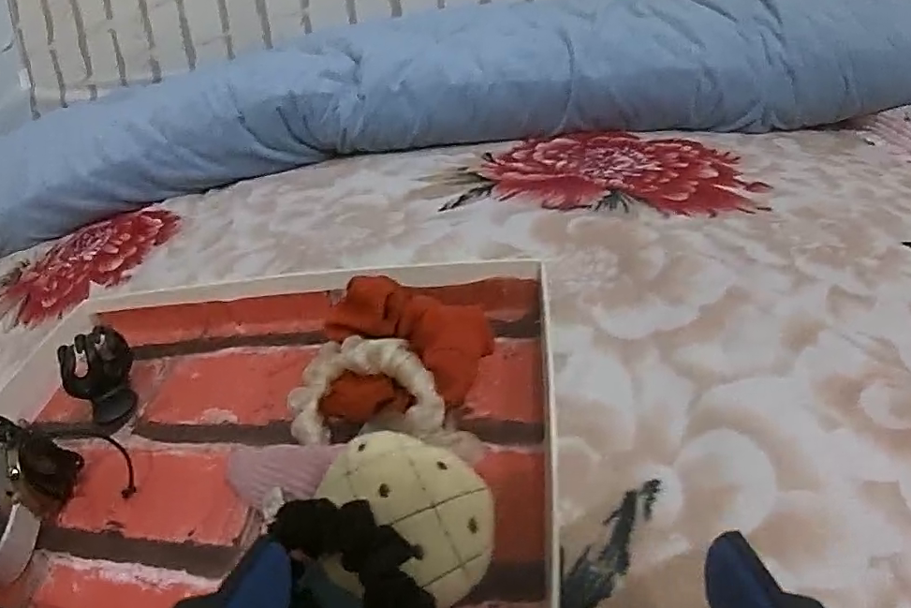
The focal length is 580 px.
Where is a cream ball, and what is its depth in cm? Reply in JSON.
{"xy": [419, 502], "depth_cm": 17.1}
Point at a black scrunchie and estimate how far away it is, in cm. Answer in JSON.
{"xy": [354, 586], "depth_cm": 16.0}
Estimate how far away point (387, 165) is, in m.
0.588
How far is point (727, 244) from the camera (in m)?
0.366
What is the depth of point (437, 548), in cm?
16.7
